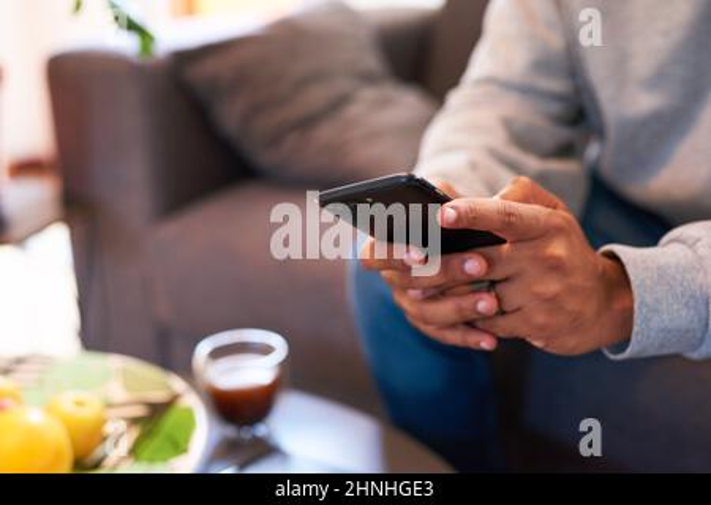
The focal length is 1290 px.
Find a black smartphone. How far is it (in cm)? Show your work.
Pixel: (406, 198)
Edge pixels: (321, 191), (504, 242)
Apparent size = sqrt((504 - 321)**2 + (242 - 191)**2) = 190 px
True size ~ 13.5 cm
Depth = focal length * true size / apparent size = 1290 * 13.5 / 190 = 91.7 cm
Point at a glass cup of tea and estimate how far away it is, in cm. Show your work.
Pixel: (240, 377)
Edge pixels: (239, 330), (244, 441)
Apparent size = sqrt((244 - 239)**2 + (441 - 330)**2) = 111 px
True size ~ 9.9 cm
Depth = focal length * true size / apparent size = 1290 * 9.9 / 111 = 115.1 cm
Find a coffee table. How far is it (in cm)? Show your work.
Pixel: (321, 444)
Edge pixels: (210, 437), (451, 469)
Apparent size = sqrt((451 - 210)**2 + (469 - 437)**2) = 243 px
True size ~ 21.1 cm
Depth = focal length * true size / apparent size = 1290 * 21.1 / 243 = 112.0 cm
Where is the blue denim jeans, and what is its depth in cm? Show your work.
Pixel: (455, 373)
Edge pixels: (389, 414), (632, 205)
Apparent size = sqrt((632 - 389)**2 + (414 - 205)**2) = 321 px
True size ~ 29.2 cm
Depth = focal length * true size / apparent size = 1290 * 29.2 / 321 = 117.3 cm
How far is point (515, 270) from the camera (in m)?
0.986
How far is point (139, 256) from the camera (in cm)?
157.6
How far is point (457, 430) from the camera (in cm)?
118.5
